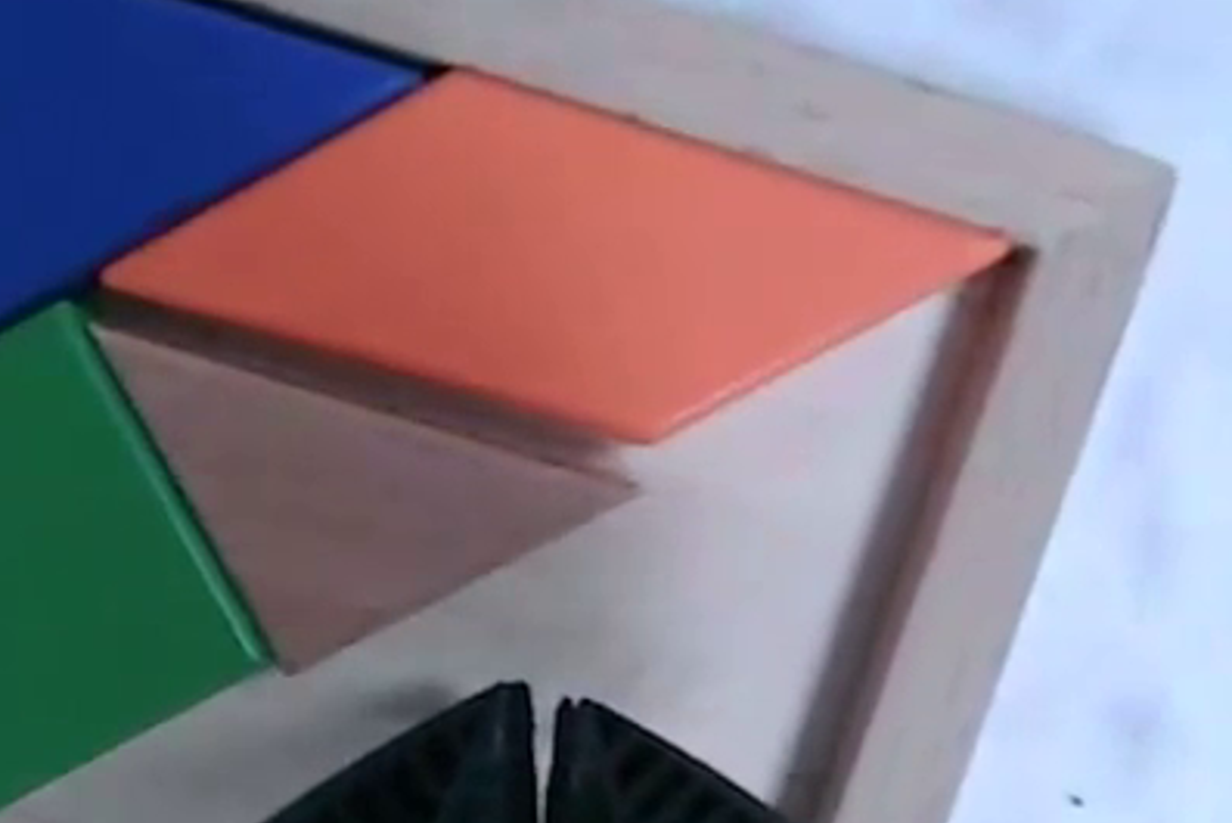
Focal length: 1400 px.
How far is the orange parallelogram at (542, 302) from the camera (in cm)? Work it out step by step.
Physical span ≈ 2.6 cm
Endpoints: (511, 406), (599, 111)
Span in the image = √((599 - 511)² + (406 - 111)²) = 308 px
Distance = focal length · physical span / span in the image = 1400 · 2.6 / 308 = 11.8 cm
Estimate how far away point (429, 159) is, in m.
0.117
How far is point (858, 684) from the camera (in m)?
0.130
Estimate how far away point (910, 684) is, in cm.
12.4
